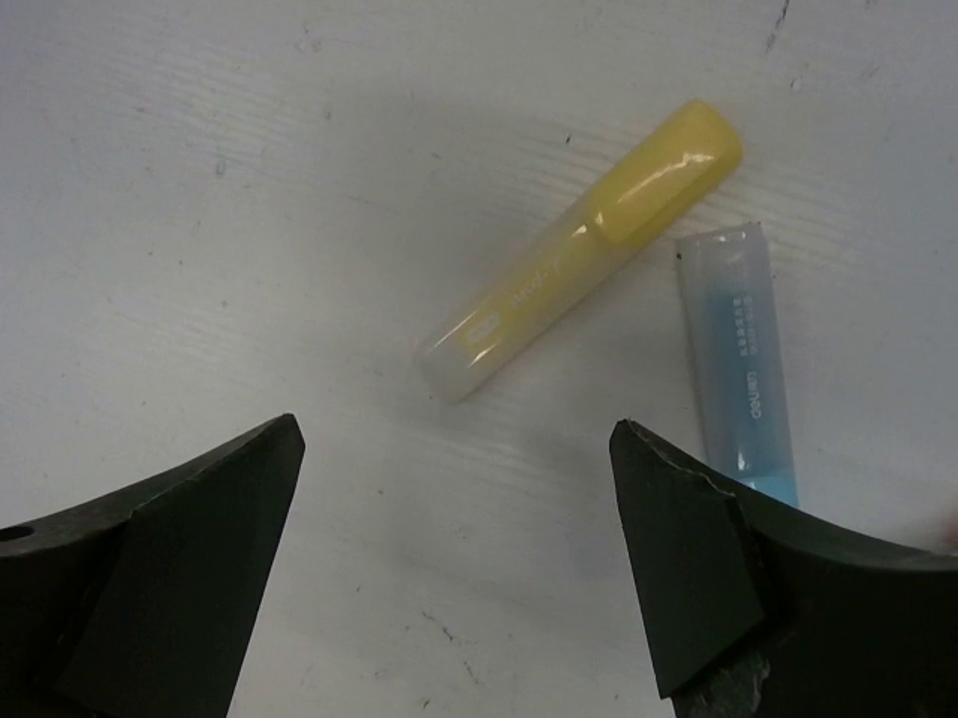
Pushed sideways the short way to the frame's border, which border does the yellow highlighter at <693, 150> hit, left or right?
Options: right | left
right
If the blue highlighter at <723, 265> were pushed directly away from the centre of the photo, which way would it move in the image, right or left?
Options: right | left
right
